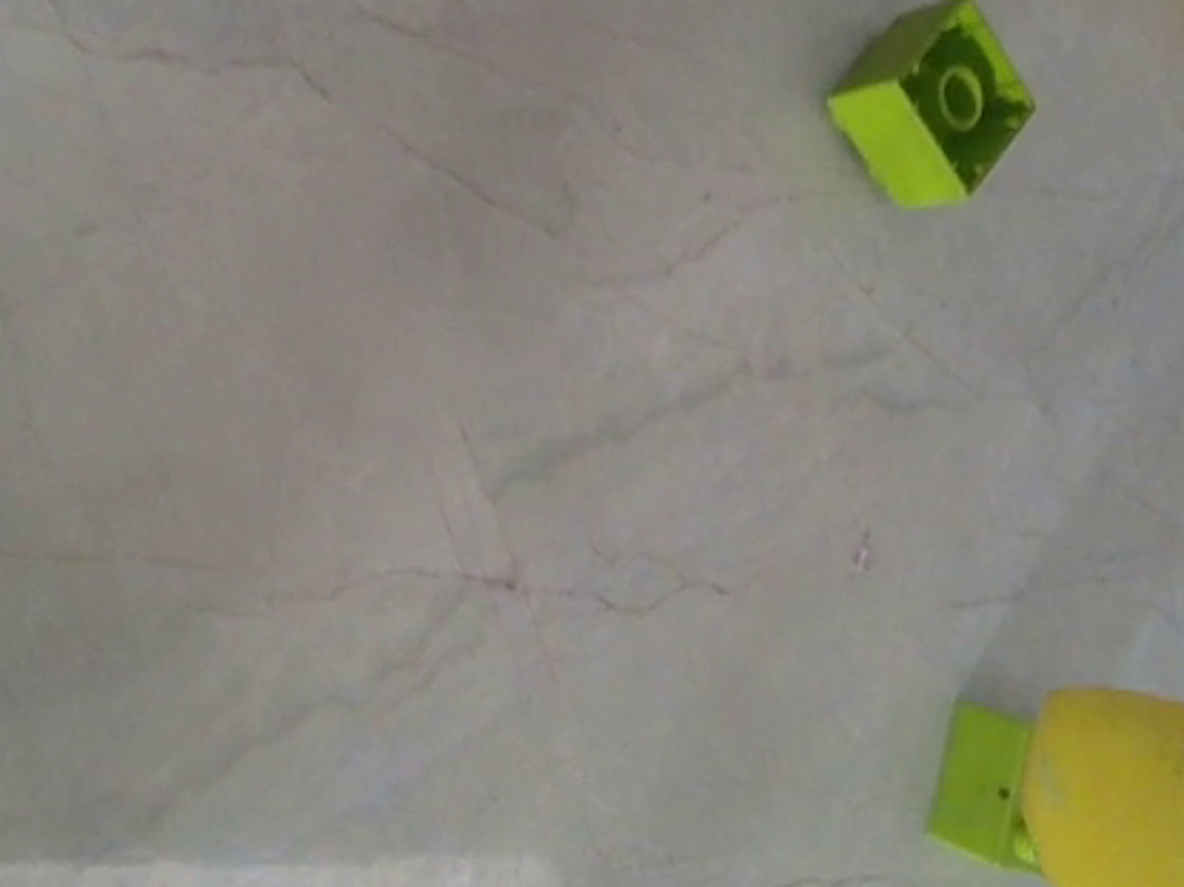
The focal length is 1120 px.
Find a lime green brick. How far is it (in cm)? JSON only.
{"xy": [931, 104], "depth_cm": 23.4}
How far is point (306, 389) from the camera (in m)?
0.193
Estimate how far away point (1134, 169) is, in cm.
29.7
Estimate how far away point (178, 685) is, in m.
0.182
